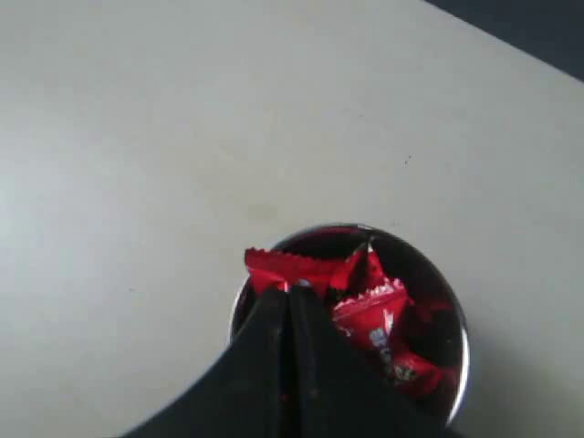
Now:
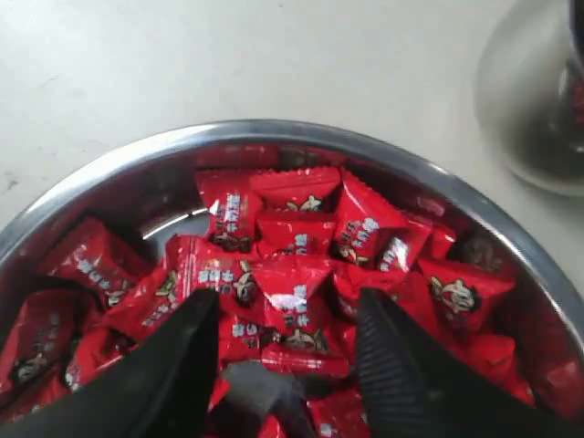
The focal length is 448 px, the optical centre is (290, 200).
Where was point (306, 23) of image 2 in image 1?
[149, 301]
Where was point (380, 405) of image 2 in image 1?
on the gripper
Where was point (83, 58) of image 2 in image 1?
out of view
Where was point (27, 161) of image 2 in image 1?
out of view
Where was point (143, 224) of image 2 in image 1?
out of view
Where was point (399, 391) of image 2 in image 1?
on the gripper
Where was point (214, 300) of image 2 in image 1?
on the gripper
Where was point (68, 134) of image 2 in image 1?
out of view
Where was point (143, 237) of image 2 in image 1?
out of view
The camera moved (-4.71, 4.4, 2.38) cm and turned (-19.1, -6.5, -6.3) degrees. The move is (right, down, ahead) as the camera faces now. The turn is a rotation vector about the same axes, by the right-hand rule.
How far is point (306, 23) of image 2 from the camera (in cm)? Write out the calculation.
Same point in image 1: (149, 301)
Lens distortion: small
Without the rotation = (149, 301) rotated by (19.1, 6.5, 6.3) degrees = (203, 137)
Disparity in y = 137 − 23 = 114 px
Pixels from centre = 137 − 200 = -63 px
Depth = (focal length × move down − pixels from centre × move ahead) ÷ disparity = (448 × 4.4 − (-63) × 2.38) ÷ 114 = (1971.2 − (-149.94)) ÷ 114 = 2121.14 ÷ 114 = 18.6 cm
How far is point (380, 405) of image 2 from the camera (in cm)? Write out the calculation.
Same point in image 1: it moves with the camera, so can't triangulate
Estimated depth ≈ 9.6 cm
